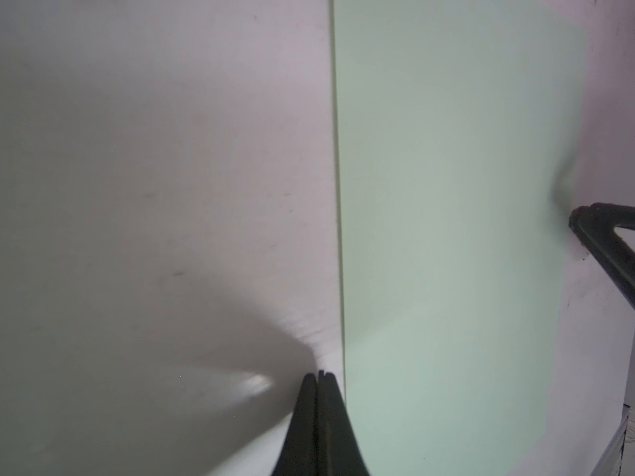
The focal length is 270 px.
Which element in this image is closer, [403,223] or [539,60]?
[403,223]

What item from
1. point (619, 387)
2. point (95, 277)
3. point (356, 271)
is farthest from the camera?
point (619, 387)

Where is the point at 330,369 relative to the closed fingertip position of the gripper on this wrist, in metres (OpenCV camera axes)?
(0.003, -0.003, 0.006)

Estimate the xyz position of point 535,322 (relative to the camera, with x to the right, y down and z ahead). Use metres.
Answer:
(0.155, 0.056, 0.188)

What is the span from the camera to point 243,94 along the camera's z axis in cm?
7.2

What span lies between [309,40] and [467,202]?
3.82 inches

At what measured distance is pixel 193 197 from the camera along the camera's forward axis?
7.0 centimetres

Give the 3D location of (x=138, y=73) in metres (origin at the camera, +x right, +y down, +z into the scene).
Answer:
(-0.040, -0.035, 0.060)

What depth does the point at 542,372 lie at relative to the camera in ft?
0.68

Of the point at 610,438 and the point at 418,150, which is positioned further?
the point at 610,438

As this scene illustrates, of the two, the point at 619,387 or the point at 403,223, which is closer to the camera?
the point at 403,223

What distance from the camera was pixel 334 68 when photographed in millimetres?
83

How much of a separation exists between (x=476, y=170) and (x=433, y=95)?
43mm

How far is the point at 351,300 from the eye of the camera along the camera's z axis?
101 millimetres

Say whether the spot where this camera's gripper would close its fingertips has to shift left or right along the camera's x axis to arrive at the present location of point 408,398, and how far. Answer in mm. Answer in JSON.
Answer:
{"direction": "right", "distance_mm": 42}

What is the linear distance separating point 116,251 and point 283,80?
0.06 meters

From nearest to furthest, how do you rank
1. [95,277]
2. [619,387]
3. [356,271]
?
[95,277], [356,271], [619,387]

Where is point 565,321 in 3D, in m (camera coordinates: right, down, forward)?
(0.208, 0.066, 0.221)

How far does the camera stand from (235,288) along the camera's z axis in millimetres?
79

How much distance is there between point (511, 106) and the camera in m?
0.14

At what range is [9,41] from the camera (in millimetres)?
51

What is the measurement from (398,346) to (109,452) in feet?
0.33

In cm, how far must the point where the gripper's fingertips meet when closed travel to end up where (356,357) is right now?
1.9

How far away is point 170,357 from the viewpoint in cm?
7.3

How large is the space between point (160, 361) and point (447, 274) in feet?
0.39

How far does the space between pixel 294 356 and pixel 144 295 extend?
0.165ft

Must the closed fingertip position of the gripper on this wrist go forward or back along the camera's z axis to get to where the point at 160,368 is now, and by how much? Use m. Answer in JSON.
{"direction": "back", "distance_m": 0.023}
